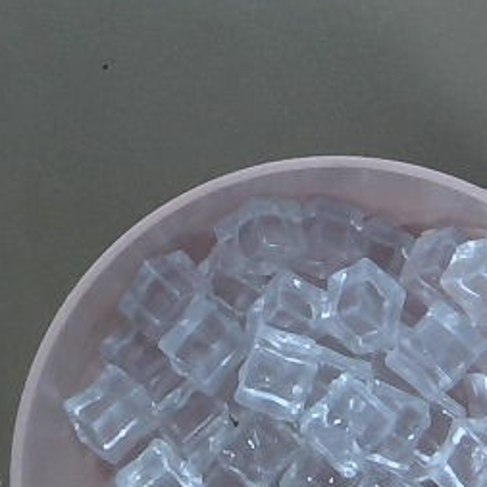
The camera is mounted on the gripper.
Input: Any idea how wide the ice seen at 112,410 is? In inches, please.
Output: 1.1 inches
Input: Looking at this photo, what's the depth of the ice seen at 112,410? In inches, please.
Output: 11.9 inches
